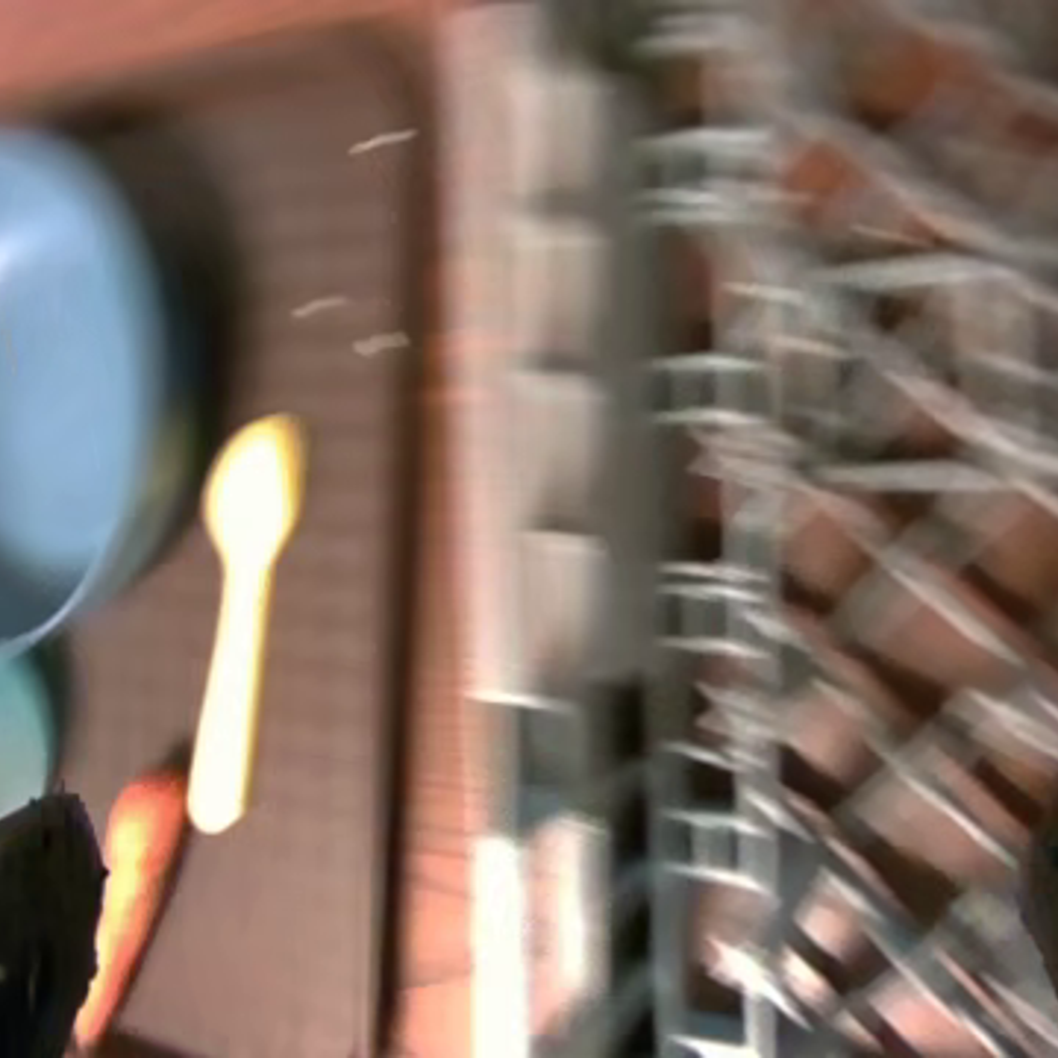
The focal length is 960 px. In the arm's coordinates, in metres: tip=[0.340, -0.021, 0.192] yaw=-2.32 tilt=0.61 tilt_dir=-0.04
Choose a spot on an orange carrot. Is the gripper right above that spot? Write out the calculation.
Orange carrot: at (151, 806)
Where the gripper would land: (838, 664)
Offset right in the picture ≈ -0.251 m
Offset up in the picture ≈ -0.066 m
Picture right, in the arm's axes = (cos(yaw), sin(yaw)) = (cos(-2.32), sin(-2.32)) = (-0.681, -0.732)
Picture up, in the arm's axes = (-sin(yaw), cos(yaw)) = (0.732, -0.681)
Move = offset right · picture right + offset up · picture up = -0.251 · (-0.681, -0.732) + (-0.066) · (0.732, -0.681) = (0.123, 0.229) m
New position = tip + move = (0.340, -0.021) + (0.123, 0.229) = (0.463, 0.208) m
Length of the move = √(0.123² + 0.229²) = 0.260 m
Lined up (within 0.02 m)? 0.260 ≥ 0.02, so no
